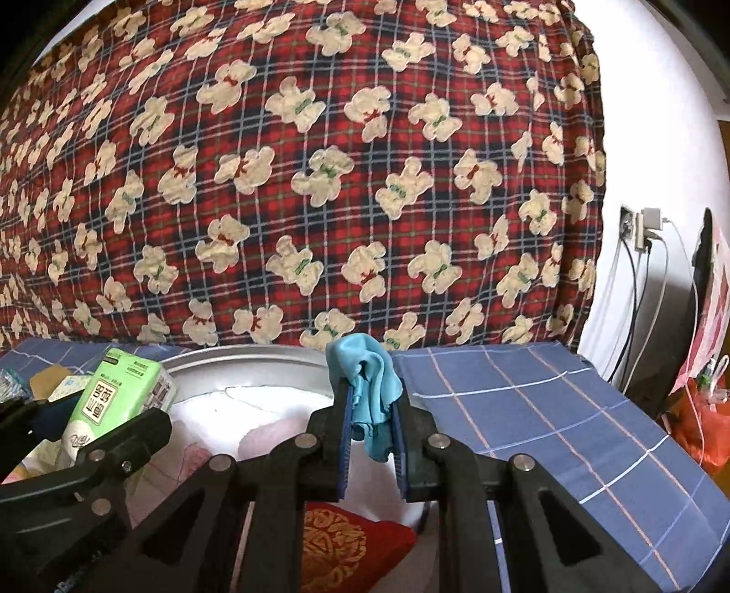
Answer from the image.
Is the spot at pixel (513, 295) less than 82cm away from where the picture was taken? yes
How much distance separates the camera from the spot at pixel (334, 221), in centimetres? Estimated at 33.3cm.
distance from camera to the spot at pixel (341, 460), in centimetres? The spot at pixel (341, 460) sits about 7.5cm away.
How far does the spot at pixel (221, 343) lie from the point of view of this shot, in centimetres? The depth is 36.7cm.
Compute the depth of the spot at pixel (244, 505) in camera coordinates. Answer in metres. About 0.062m from the camera.
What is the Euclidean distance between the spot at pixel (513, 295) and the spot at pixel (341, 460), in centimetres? Best guess: 40.9cm.
